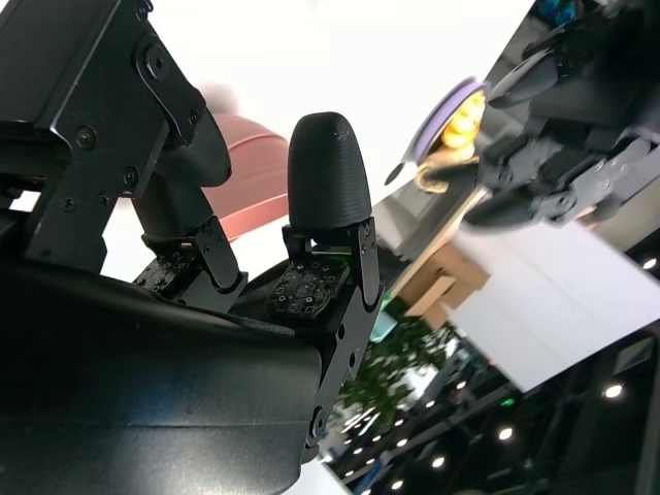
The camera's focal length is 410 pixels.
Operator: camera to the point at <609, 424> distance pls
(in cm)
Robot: 315.4
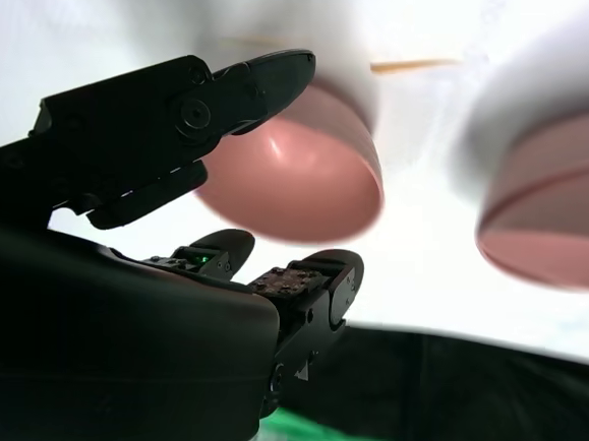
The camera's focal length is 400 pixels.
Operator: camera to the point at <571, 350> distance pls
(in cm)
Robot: 43.7
